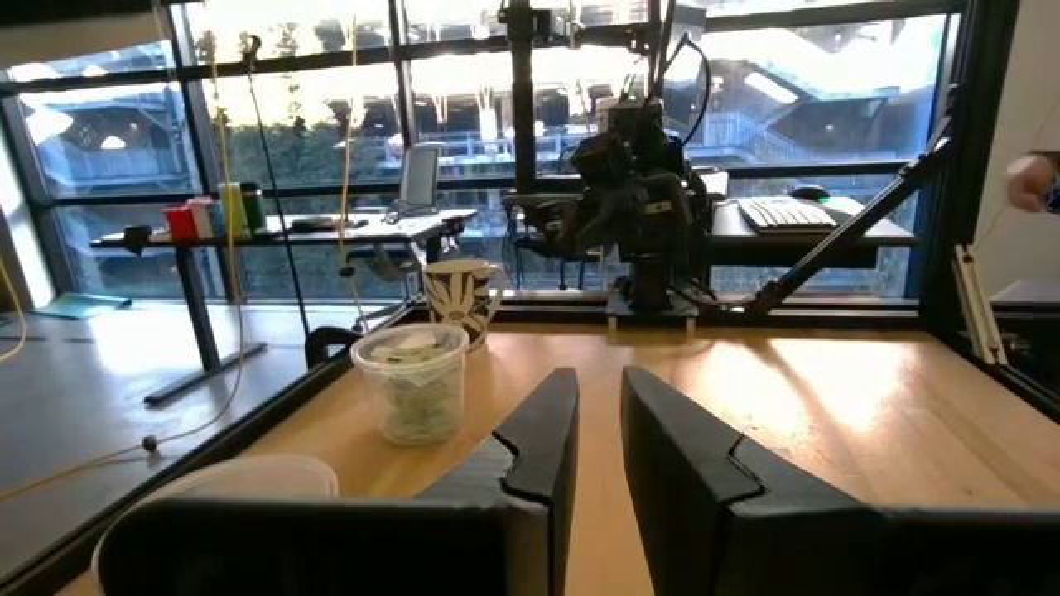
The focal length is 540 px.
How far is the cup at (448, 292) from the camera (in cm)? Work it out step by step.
Physical size ≈ 10.1 cm
Opposite edges: (422, 282), (495, 311)
Apparent size = √((495 − 422)² + (311 − 282)²) = 79 px
Depth = focal length × physical size / apparent size = 540 × 10.1 / 79 = 69.0 cm
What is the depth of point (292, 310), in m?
3.71
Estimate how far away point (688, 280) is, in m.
0.81
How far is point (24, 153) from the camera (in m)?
3.82
